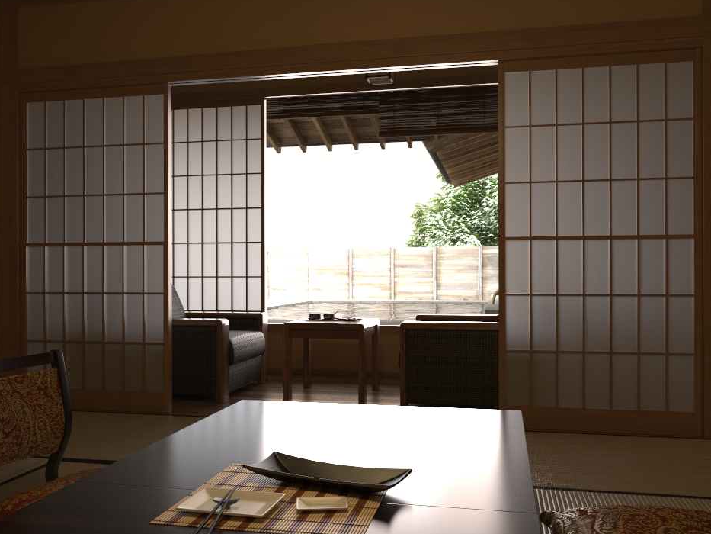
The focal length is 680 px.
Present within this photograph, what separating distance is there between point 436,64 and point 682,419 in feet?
7.29

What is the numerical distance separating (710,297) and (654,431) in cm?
72

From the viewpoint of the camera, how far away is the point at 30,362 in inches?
91.6

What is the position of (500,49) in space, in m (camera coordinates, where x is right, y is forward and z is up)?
(0.76, 3.55, 1.14)

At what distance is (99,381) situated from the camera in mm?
6906

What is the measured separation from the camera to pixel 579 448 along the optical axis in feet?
10.3

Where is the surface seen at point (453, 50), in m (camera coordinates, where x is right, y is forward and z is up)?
(0.52, 3.60, 1.15)

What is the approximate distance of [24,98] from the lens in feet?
13.7

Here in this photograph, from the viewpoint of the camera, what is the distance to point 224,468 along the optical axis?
5.23 feet

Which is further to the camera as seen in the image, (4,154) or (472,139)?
(472,139)

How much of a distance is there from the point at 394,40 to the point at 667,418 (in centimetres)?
242

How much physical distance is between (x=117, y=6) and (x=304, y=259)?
797 cm

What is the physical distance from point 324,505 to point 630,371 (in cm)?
555

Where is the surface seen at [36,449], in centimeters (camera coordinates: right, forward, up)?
(-110, 232, -63)

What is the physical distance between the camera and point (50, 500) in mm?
1376

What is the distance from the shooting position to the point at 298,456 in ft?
5.57

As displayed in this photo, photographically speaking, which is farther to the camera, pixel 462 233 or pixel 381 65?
pixel 462 233

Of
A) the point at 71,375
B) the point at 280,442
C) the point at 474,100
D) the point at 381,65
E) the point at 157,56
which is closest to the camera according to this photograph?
the point at 280,442

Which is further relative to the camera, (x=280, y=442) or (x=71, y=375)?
(x=71, y=375)

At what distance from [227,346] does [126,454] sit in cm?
134

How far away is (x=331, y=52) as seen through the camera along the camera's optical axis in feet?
12.3

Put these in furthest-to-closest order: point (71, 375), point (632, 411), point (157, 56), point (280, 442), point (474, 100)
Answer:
1. point (71, 375)
2. point (474, 100)
3. point (157, 56)
4. point (632, 411)
5. point (280, 442)

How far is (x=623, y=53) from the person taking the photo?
3.45 m
